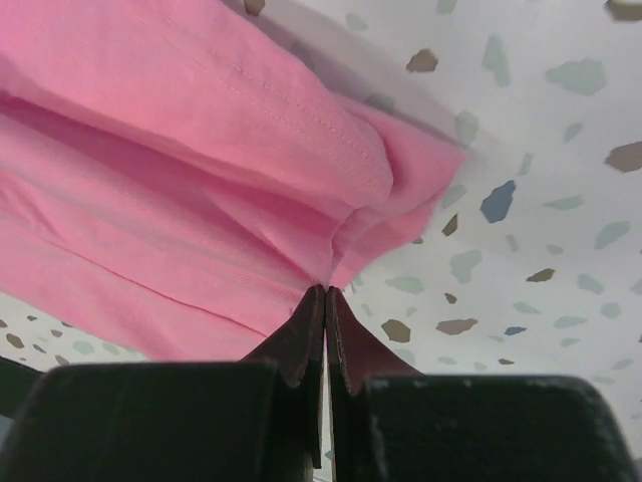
### Pick the nearer of the spot at (142, 269) and the spot at (61, 160).
the spot at (61, 160)

### Please report the distance between the lens and the spot at (385, 115). No need to be exact.
16 centimetres

### Which is more close to camera, the spot at (116, 83) or the spot at (22, 176)?
the spot at (116, 83)

